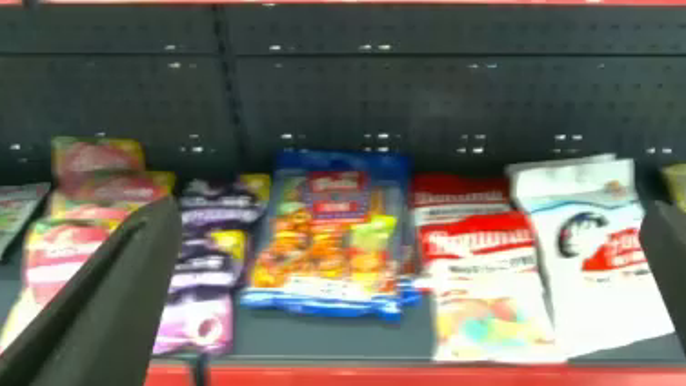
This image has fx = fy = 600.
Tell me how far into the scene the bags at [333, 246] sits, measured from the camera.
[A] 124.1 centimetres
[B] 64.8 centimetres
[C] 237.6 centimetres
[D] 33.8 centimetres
B

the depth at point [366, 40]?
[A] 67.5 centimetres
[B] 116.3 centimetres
A

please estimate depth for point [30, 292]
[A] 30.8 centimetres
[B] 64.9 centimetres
B

